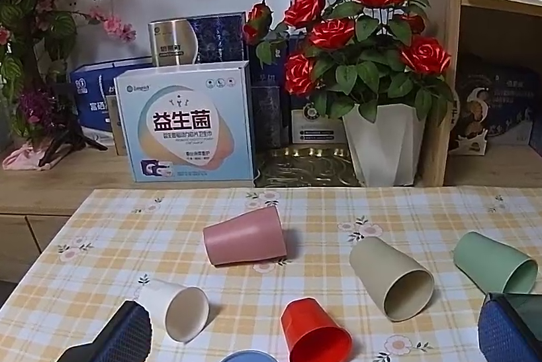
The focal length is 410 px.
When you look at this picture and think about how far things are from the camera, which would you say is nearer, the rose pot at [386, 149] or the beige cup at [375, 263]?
the beige cup
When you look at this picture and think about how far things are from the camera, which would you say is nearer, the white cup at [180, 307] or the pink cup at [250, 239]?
the white cup
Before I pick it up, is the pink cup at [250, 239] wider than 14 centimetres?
no
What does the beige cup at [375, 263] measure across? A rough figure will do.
About 6 centimetres.
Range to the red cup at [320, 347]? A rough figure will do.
42 centimetres, roughly.
